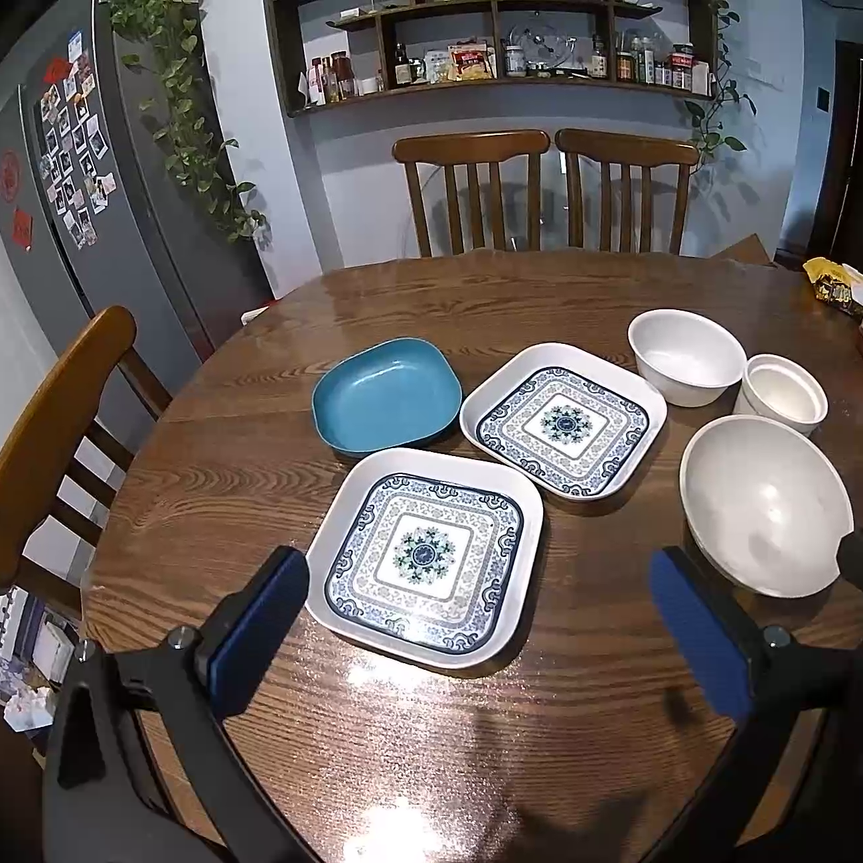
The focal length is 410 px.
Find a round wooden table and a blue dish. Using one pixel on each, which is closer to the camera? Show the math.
Round wooden table: at (549, 299), depth ≈ 45.1 cm
Blue dish: at (386, 395), depth ≈ 35.8 cm
Depths: 35.8 < 45.1
Closer to the camera: blue dish
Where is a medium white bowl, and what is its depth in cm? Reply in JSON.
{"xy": [685, 356], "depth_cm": 35.4}
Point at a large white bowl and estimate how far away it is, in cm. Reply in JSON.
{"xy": [765, 505], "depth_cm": 24.5}
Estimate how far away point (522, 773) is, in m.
0.16
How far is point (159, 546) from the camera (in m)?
0.26
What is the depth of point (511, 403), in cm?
33.9
